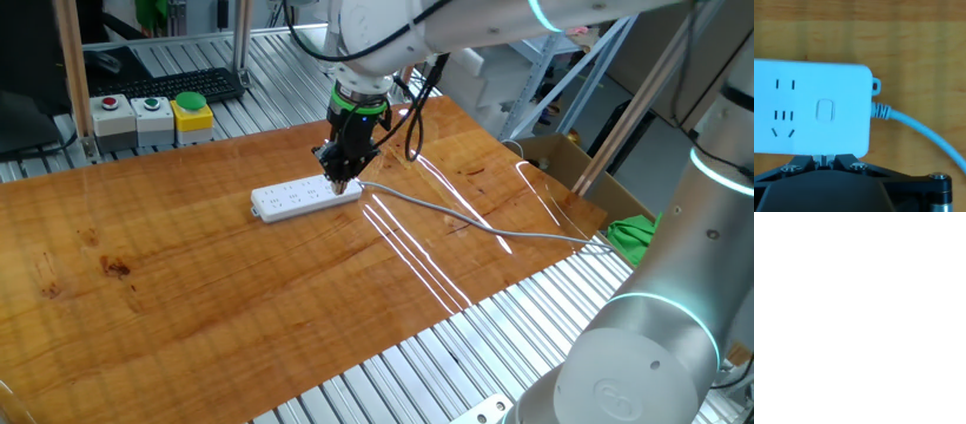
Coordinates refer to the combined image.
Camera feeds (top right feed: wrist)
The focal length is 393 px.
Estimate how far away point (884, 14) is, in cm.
33.3
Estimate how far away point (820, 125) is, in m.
0.311
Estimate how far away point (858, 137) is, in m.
0.311
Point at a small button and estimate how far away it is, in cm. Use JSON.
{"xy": [824, 112], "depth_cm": 30.9}
